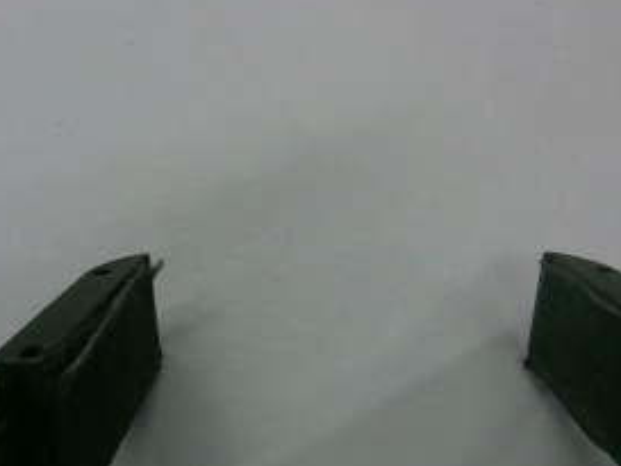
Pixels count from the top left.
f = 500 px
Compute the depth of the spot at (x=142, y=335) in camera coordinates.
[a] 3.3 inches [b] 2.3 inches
[a]
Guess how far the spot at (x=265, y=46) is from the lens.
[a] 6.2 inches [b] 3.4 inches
[a]
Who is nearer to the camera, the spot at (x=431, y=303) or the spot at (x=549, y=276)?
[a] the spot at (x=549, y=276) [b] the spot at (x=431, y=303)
[a]
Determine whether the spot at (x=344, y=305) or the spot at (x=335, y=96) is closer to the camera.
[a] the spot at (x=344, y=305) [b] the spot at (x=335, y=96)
[a]
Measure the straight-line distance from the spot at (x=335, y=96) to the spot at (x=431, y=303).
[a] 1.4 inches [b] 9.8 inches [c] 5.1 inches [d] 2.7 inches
[d]
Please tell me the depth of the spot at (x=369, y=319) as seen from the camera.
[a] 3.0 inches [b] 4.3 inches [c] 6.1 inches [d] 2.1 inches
[b]
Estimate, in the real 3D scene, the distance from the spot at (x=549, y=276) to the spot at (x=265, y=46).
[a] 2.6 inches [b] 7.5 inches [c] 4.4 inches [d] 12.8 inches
[c]
